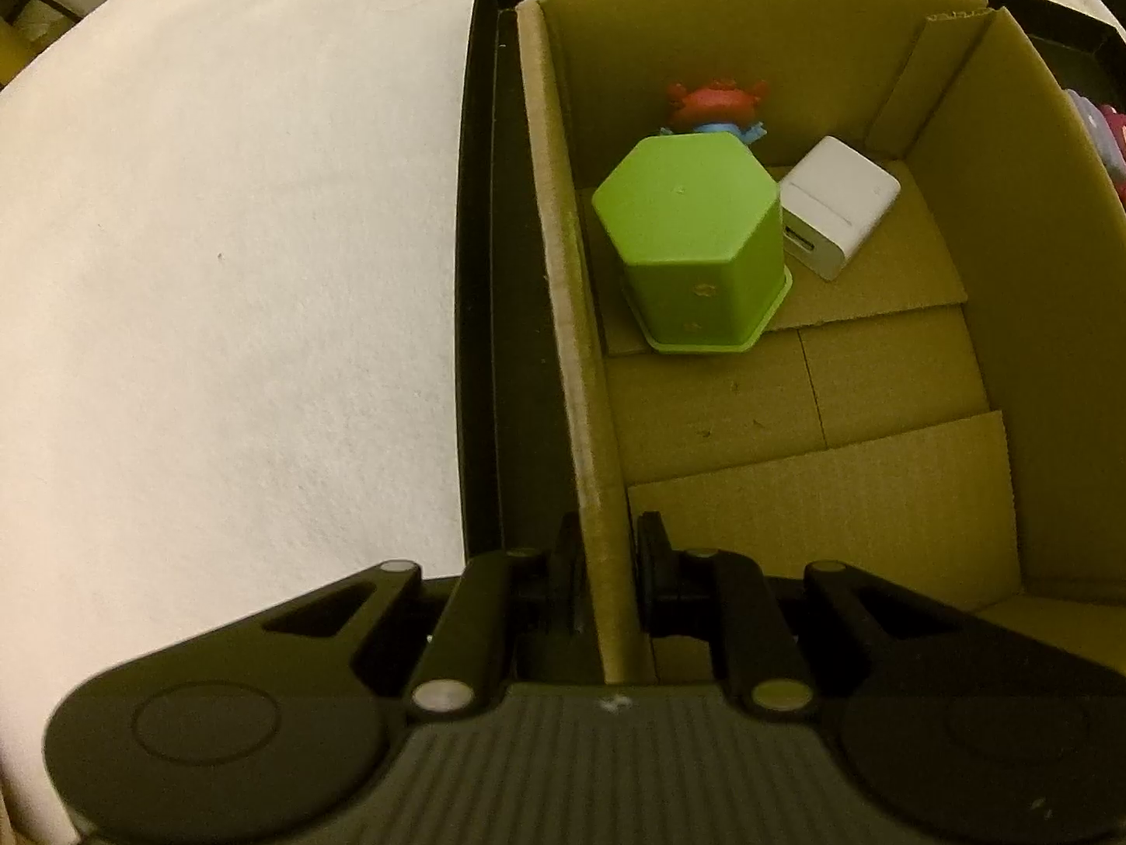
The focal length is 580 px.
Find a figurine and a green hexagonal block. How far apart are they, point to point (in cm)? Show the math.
Figurine: pixel (719, 106), depth ≈ 16.3 cm
Green hexagonal block: pixel (688, 211), depth ≈ 14.8 cm
Offset in the image plane ≈ 4.3 cm
Depth offset = 16.3 - 14.8 = 1.5 cm
Straight-line distance = sqrt(offset in the image plane^2 + depth offset^2) = sqrt(4.3^2 + 1.5^2) = 4.6 cm
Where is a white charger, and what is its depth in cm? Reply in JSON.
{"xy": [835, 193], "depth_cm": 18.4}
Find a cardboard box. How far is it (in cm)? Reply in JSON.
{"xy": [960, 418], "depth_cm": 18.1}
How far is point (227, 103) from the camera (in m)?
0.251
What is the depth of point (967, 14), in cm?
13.4
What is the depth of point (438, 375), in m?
0.203
